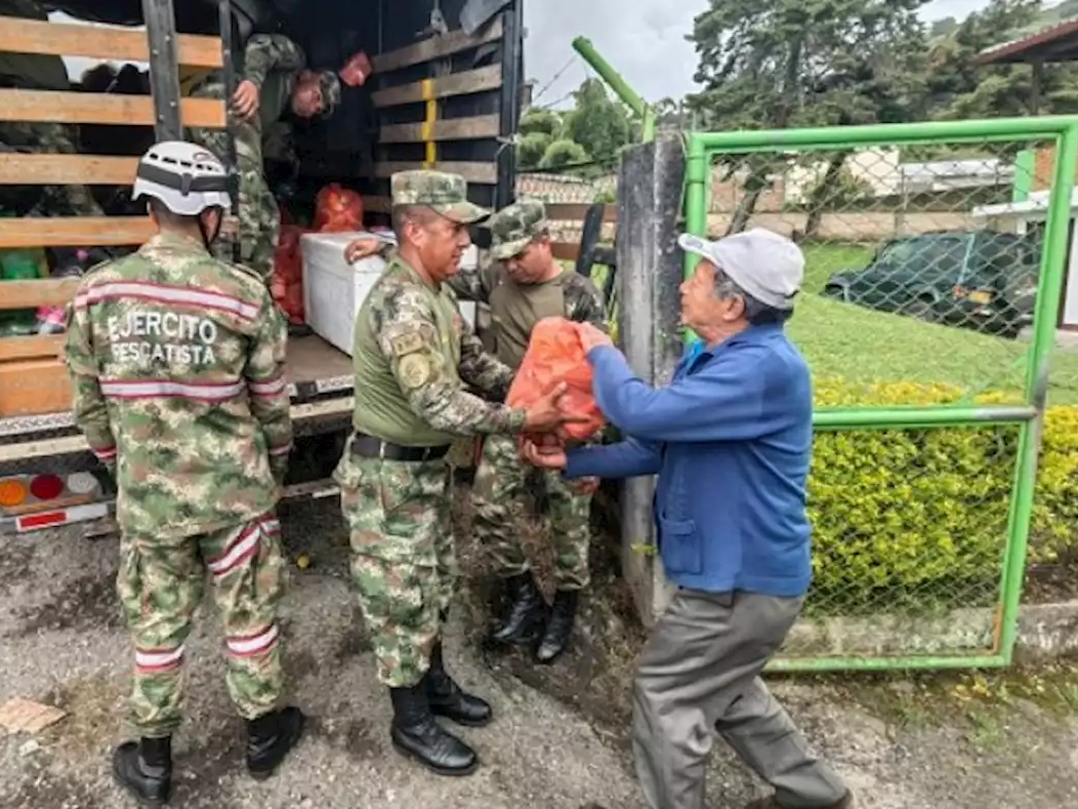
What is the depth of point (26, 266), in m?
2.805
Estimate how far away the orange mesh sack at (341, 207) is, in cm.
487.5
